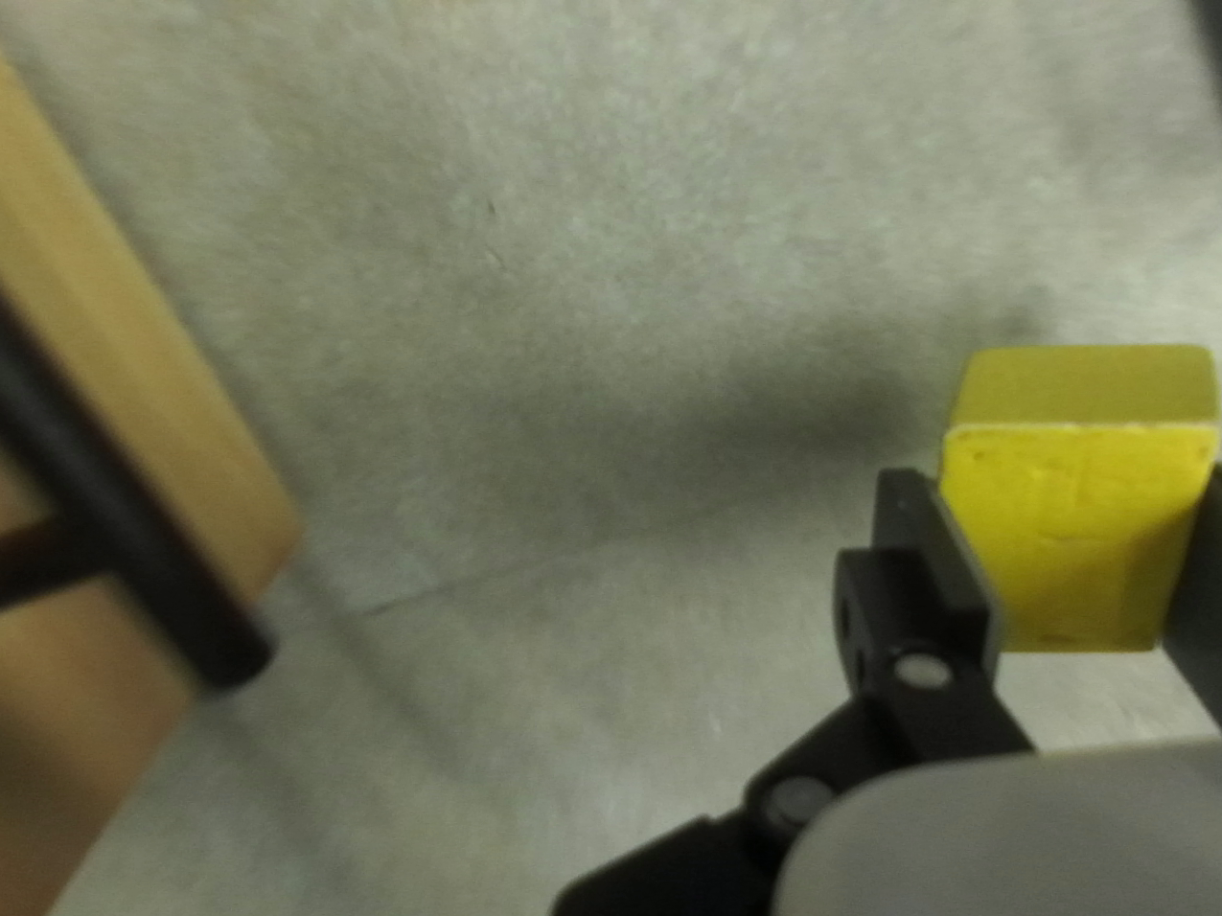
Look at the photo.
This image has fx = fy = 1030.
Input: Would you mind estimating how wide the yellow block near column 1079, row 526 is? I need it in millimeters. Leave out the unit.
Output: 35
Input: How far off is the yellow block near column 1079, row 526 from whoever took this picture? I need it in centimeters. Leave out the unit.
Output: 14.5
